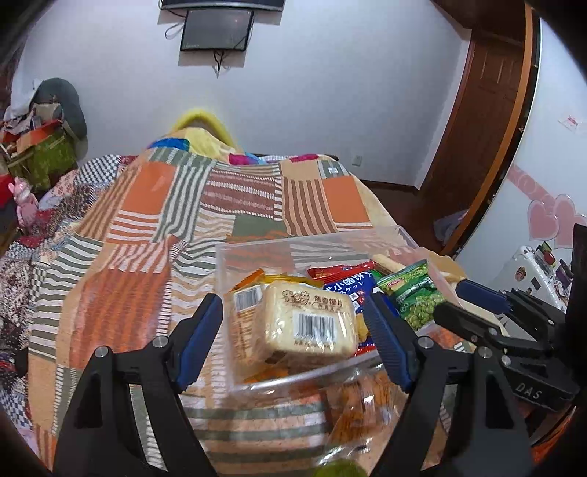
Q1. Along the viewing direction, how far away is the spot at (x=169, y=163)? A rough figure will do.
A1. About 54 centimeters

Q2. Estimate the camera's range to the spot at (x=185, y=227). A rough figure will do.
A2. About 43 centimeters

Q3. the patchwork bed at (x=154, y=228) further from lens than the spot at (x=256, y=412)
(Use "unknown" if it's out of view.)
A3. Yes

